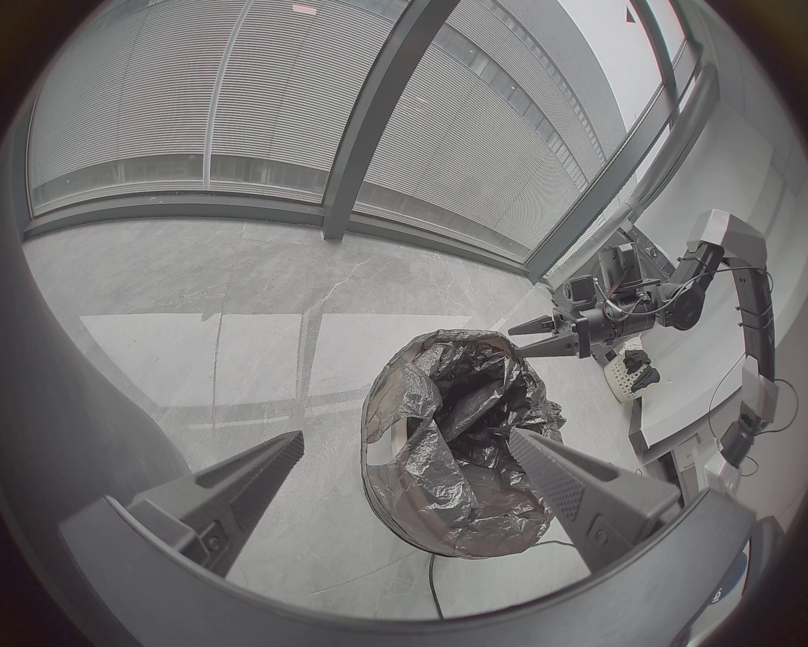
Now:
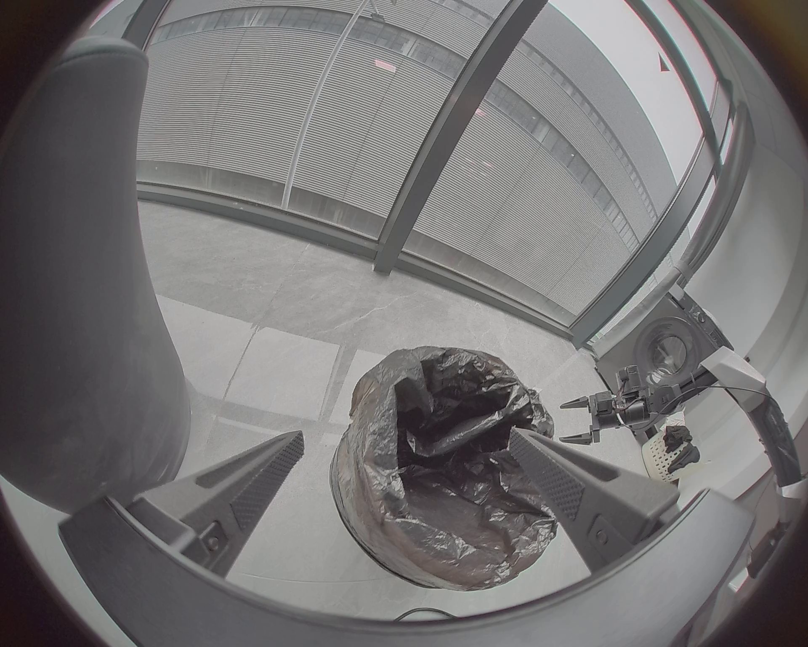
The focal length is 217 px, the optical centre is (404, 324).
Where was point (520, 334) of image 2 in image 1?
[481, 278]
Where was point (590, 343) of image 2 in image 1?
[545, 276]
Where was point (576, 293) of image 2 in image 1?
[527, 228]
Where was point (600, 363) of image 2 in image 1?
[556, 295]
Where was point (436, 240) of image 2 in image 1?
[385, 194]
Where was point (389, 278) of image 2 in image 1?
[342, 244]
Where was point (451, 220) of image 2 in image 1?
[400, 170]
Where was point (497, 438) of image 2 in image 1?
[499, 413]
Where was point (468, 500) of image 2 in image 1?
[481, 466]
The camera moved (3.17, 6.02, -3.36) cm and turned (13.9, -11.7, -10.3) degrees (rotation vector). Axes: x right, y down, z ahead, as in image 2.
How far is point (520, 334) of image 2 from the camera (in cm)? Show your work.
Same point in image 1: (481, 278)
Lens distortion: too large to triangulate
Depth ≈ 100.1 cm
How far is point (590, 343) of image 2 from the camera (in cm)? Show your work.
Same point in image 1: (545, 276)
Lens distortion: too large to triangulate
Depth ≈ 137.2 cm
